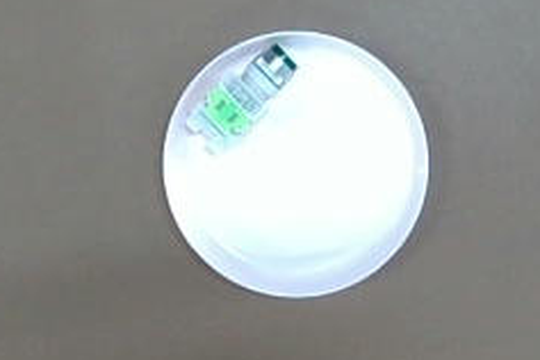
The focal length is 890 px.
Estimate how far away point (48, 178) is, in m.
0.633
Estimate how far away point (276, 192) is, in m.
0.623
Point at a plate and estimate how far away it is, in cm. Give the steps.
Position in the image: (308, 206)
Opposite edges: (296, 33), (296, 297)
Span in pixels = 297 - 33 = 264 px
Real span: about 18.2 cm
Distance from the camera = focal length * real span / span in pixels = 890 * 18.2 / 264 = 61.4 cm
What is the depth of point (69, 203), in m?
0.636
